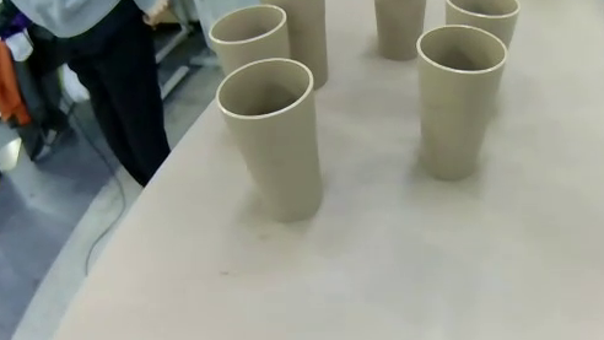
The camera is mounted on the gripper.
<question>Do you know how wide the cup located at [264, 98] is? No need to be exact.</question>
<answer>approx. 7 cm</answer>
